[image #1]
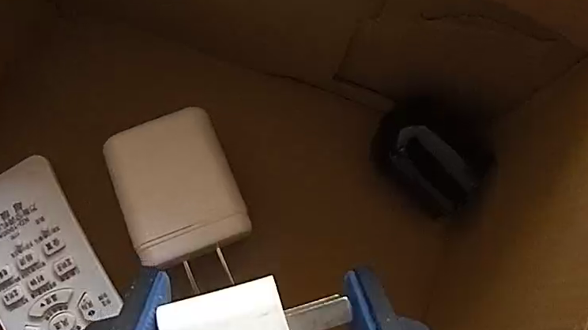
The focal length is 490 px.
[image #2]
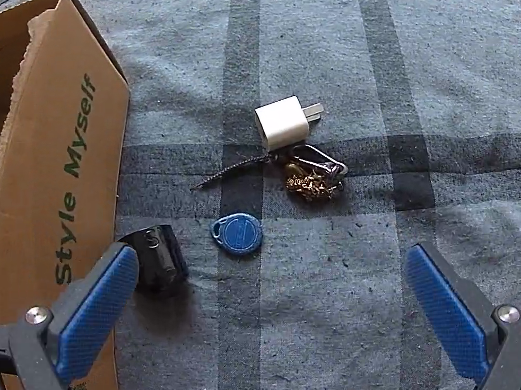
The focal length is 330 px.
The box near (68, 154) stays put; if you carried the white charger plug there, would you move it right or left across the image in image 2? left
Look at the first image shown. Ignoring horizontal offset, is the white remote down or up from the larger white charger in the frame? down
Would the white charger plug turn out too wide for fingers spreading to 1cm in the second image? yes
